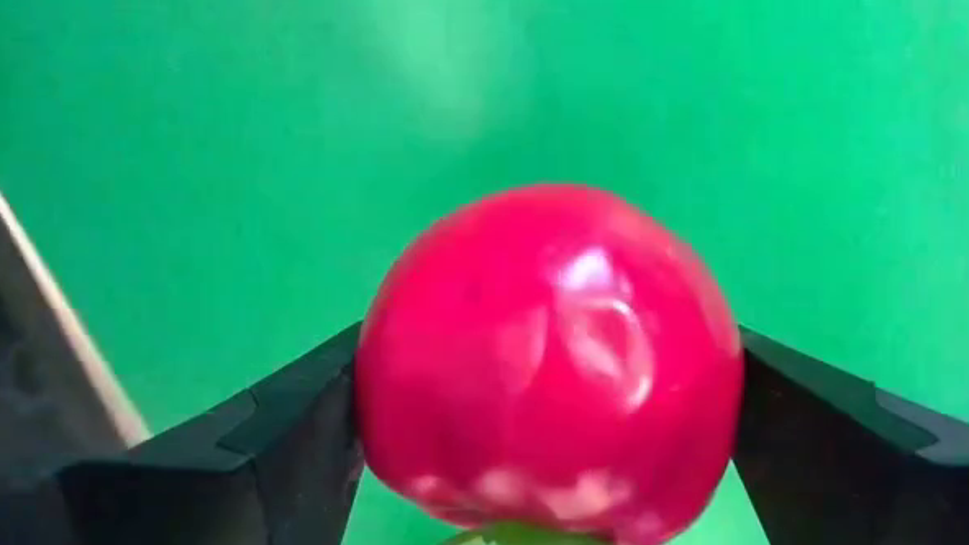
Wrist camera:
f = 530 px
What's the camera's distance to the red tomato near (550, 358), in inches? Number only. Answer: 3.2
